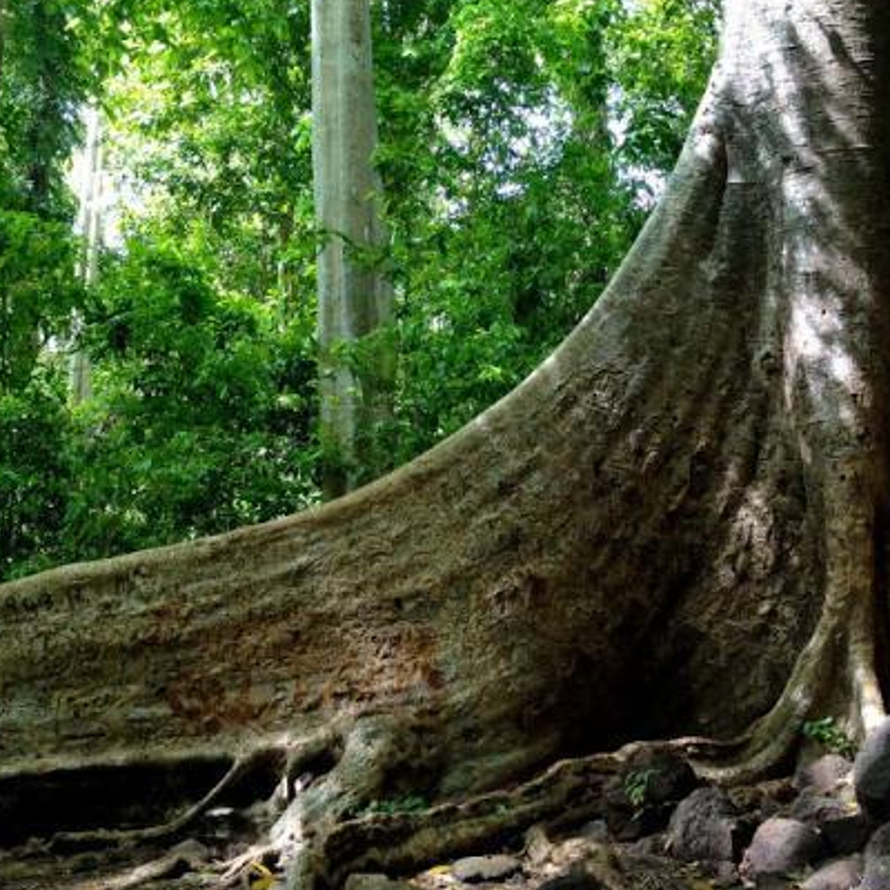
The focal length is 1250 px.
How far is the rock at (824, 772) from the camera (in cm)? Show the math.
Edges: (796, 782), (851, 764)
Real size ~ 18.9 cm
Size in the image = sqrt((851 - 796)**2 + (782 - 764)**2) = 58 px
Distance = focal length * real size / size in the image = 1250 * 18.9 / 58 = 407.3 cm
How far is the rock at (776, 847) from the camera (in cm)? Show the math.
Edges: (744, 850), (819, 850)
Real size ~ 20.6 cm
Size in the image = 819 - 744 = 75 px
Distance = focal length * real size / size in the image = 1250 * 20.6 / 75 = 343.3 cm
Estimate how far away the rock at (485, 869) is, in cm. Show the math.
Edges: (450, 872), (520, 865)
Real size ~ 20.5 cm
Size in the image = sqrt((520 - 450)**2 + (872 - 865)**2) = 70 px
Distance = focal length * real size / size in the image = 1250 * 20.5 / 70 = 366.1 cm
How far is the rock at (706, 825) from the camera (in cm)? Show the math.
Edges: (664, 834), (747, 835)
Real size ~ 24.2 cm
Size in the image = sqrt((747 - 664)**2 + (835 - 834)**2) = 83 px
Distance = focal length * real size / size in the image = 1250 * 24.2 / 83 = 364.5 cm
